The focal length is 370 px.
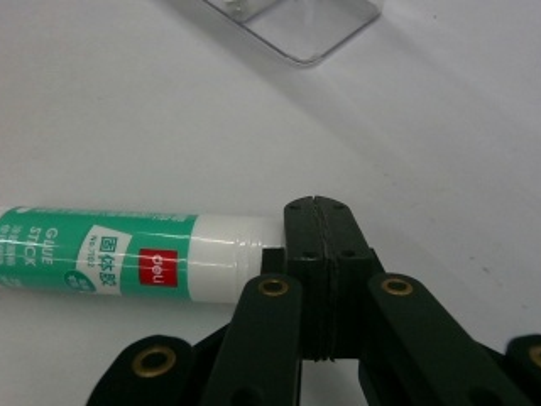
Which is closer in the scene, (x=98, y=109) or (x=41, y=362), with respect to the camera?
(x=41, y=362)

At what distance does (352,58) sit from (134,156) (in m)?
0.105

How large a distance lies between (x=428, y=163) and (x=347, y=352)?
9.0 cm

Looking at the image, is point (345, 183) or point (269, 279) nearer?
point (269, 279)

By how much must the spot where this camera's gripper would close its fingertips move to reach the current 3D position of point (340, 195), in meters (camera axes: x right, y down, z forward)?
(0.013, -0.009, 0.021)

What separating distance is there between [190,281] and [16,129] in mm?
106

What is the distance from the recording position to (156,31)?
0.178 metres

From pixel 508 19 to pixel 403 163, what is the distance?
0.352 feet

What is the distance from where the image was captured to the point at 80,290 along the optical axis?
11.2 cm

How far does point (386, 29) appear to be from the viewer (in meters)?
0.175

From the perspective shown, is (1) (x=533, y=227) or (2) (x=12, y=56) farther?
(2) (x=12, y=56)

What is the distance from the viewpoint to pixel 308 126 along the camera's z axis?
0.149 metres

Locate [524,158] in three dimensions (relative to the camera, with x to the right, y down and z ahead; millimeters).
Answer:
(99, -17, 138)

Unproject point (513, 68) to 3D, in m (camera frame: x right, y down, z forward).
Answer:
(0.109, -0.061, 0.161)

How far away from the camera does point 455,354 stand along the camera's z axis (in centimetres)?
5.2

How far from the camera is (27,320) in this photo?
11.6 cm

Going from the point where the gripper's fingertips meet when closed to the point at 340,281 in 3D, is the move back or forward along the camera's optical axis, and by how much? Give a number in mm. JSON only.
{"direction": "back", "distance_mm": 38}

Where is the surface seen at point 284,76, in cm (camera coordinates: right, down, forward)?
(0.6, -5.6, 16.2)

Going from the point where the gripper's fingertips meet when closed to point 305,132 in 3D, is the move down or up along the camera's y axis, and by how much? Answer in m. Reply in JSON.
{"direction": "up", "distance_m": 0.035}

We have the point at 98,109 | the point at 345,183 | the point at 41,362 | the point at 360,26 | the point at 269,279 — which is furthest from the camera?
the point at 360,26

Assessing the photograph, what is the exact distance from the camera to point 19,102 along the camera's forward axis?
0.159m

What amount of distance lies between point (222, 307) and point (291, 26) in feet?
0.448

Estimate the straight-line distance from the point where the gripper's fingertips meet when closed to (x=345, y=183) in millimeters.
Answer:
31

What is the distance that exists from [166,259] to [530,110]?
0.155 m

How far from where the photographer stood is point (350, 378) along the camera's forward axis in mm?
105

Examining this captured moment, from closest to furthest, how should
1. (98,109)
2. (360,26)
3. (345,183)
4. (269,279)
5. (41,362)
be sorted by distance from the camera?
(269,279) → (41,362) → (345,183) → (98,109) → (360,26)

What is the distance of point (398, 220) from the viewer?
0.420 feet
